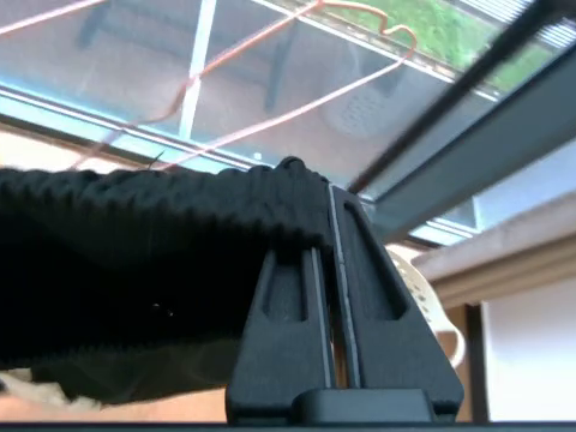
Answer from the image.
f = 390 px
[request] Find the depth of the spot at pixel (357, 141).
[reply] 121.6 cm.
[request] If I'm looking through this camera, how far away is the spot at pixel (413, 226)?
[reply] 125.7 cm.
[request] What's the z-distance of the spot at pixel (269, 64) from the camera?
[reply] 98.6 cm.
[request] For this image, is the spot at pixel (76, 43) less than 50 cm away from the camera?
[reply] No.
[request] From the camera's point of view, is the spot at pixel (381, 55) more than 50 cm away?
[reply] Yes.
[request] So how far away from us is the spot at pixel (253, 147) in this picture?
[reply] 132.1 cm.
